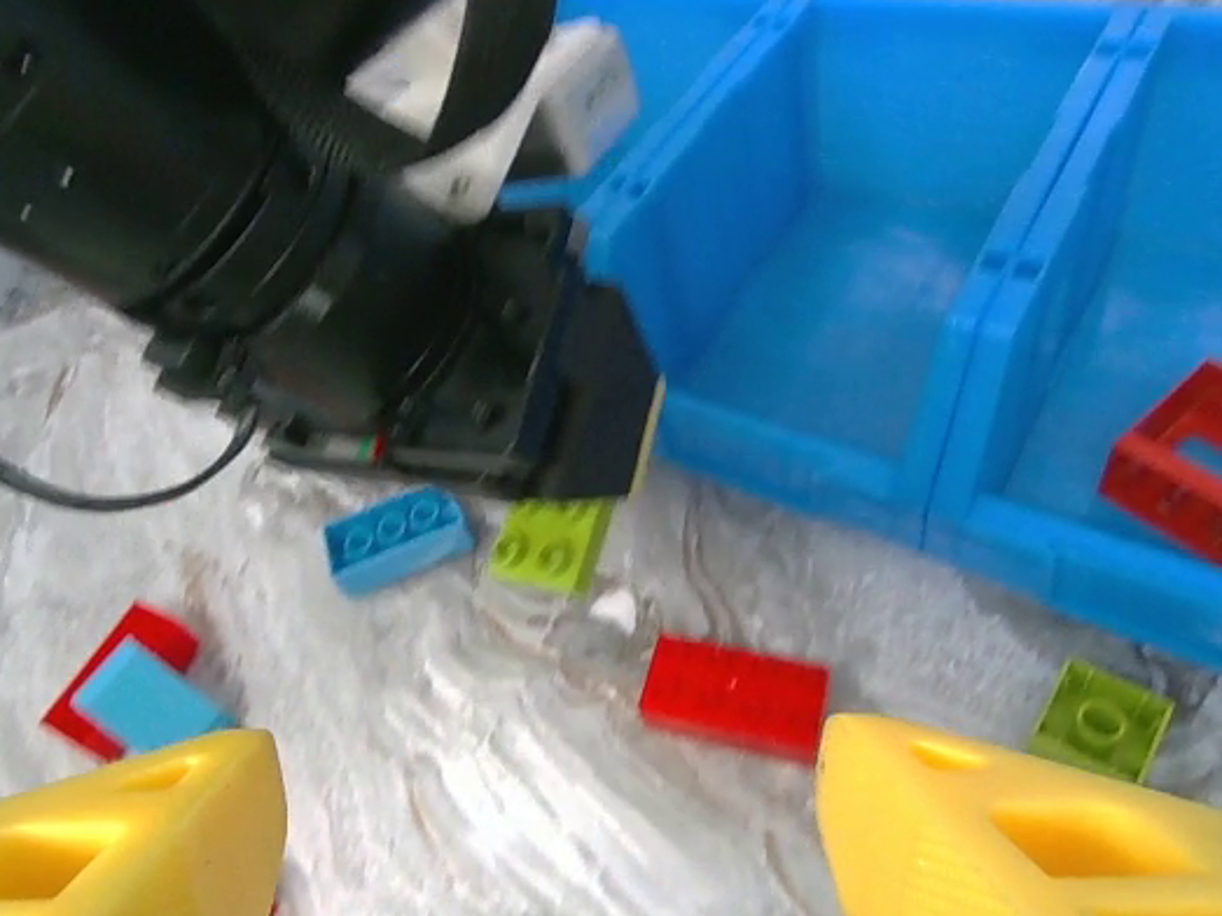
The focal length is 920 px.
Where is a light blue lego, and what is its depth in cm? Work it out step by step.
Location: (419, 529)
Endpoints: (330, 565), (461, 513)
Span in the image = sqrt((461 - 330)^2 + (565 - 513)^2) = 141 px
True span ≈ 6.3 cm
Depth = focal length * true span / span in the image = 920 * 6.3 / 141 = 41.1 cm
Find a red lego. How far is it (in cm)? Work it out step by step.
Location: (751, 699)
Endpoints: (724, 741), (747, 651)
Span in the image = sqrt((747 - 724)^2 + (741 - 651)^2) = 93 px
True span ≈ 3.3 cm
Depth = focal length * true span / span in the image = 920 * 3.3 / 93 = 32.6 cm
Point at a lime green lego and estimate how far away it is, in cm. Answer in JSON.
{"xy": [1104, 723], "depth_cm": 29.0}
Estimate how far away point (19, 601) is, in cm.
47.2
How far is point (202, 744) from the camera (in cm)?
8.6
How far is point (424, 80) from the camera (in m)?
0.24
